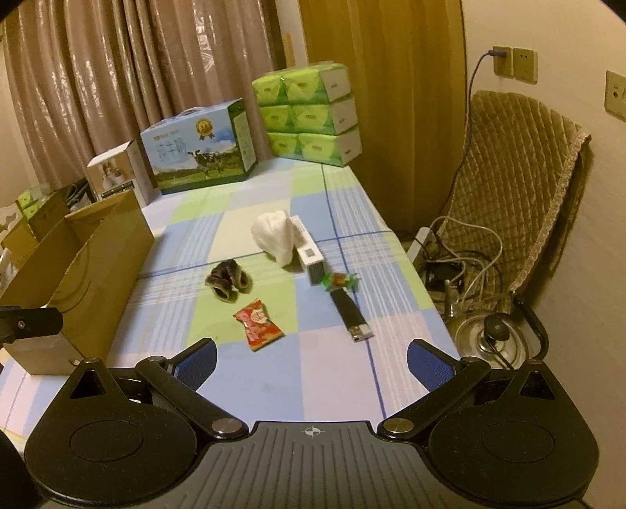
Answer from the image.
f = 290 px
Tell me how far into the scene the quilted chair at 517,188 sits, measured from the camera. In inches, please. 22.2 in
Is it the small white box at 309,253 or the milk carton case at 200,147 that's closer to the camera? the small white box
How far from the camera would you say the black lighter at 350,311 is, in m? 0.339 m
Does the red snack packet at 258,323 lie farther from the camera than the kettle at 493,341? nope
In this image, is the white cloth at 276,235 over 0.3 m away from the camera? yep
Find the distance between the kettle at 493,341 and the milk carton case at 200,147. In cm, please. 76.8 cm
